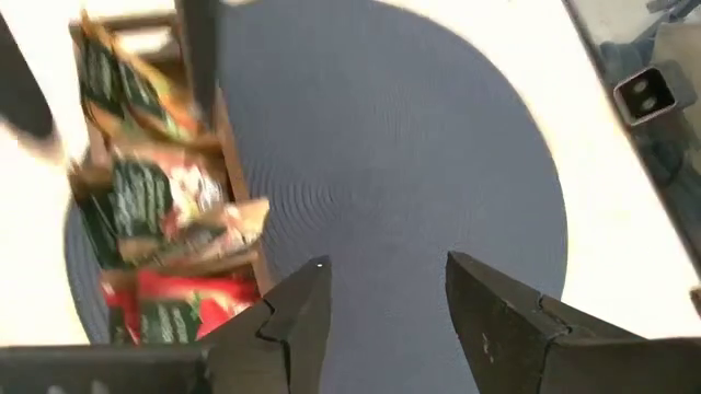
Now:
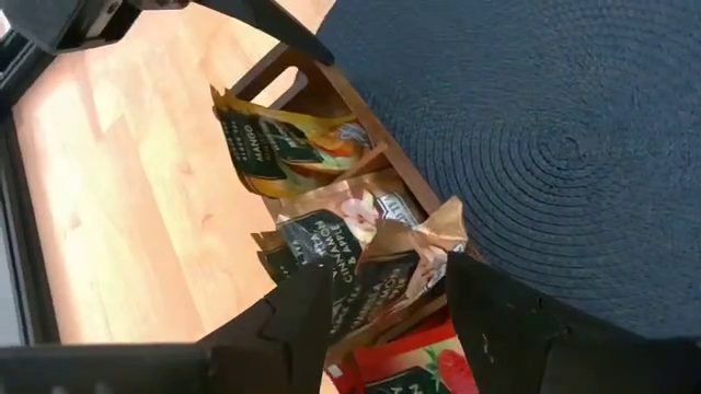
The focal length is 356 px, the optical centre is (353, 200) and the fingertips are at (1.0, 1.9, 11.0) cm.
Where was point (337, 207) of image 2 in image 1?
[168, 168]
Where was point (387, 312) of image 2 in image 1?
[182, 260]
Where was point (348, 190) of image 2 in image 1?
[182, 159]
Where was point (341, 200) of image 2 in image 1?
[173, 164]
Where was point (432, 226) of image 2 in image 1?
[243, 215]
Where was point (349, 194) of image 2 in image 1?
[182, 162]
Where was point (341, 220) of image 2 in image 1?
[166, 179]
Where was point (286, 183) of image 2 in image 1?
[121, 123]
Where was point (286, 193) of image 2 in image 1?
[118, 132]
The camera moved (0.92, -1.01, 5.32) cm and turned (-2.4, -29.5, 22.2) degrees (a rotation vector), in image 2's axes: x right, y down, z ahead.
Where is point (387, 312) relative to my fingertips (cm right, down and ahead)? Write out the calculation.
In image 1: (182, 260)
Lens distortion: small
Corrected for the turn = (182, 260) rotated by (2.4, 29.5, -22.2) degrees = (402, 261)
Parallax in y = 261 - 312 = -51 px
Pixels from centre = 261 - 200 = 61 px
Depth = (focal length * move down - pixels from centre * move ahead) / parallax = (356 * (-1.01) - 61 * 5.32) / (-51) = (-359.56 - 324.52) / (-51) = -684.08 / (-51) = 13.4 cm
Right of the camera = (x - centre x) * depth / focal length = (387 - 353) * 13.4 / 356 = 1.3 cm
Down from the camera = (y - centre y) * depth / focal length = (312 - 200) * 13.4 / 356 = 4.2 cm
From the fingertips = (right, down, depth) - fingertips = (1.3, 4.2, 13.4) - (1.0, 1.9, 11.0) = (0.3, 2.3, 2.4) cm
If I closed now, would that point be between the fingertips? no
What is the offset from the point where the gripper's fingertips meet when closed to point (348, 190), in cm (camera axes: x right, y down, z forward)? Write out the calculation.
In image 1: (182, 159)
Lens distortion: small, but there's too little parallax to triangulate reliably
Depth by eye: about 17.1 cm
Right of the camera = (x - centre x) * depth / focal length = (348 - 353) * 17.1 / 356 = -0.2 cm
Down from the camera = (y - centre y) * depth / focal length = (190 - 200) * 17.1 / 356 = -0.5 cm
From the fingertips = (right, down, depth) - fingertips = (-0.2, -0.5, 17.1) - (1.0, 1.9, 11.0) = (-1.2, -2.4, 6.1) cm
If I closed now, would that point be between the fingertips? no
